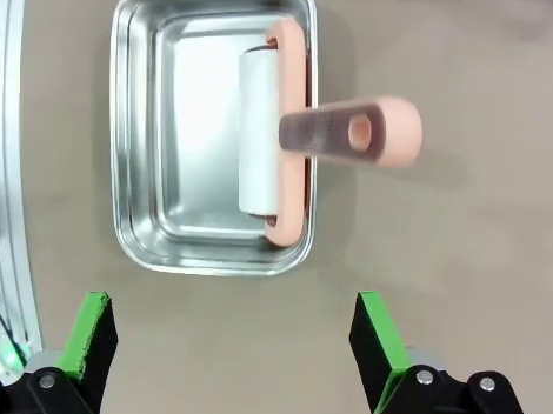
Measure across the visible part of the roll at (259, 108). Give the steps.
True size ≈ 10.1 cm
Endpoints: (259, 48), (259, 215)
Size in pixels = 215 − 48 = 167 px
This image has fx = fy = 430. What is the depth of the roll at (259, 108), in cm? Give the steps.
Distance = focal length × true size / size in pixels = 430 × 10.1 / 167 = 26.0 cm
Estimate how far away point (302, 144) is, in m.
0.200
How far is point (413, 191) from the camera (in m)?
0.285
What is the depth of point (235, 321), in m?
0.321
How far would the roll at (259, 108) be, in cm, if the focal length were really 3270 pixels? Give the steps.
Distance = focal length × true size / size in pixels = 3270 × 10.1 / 167 = 197.8 cm
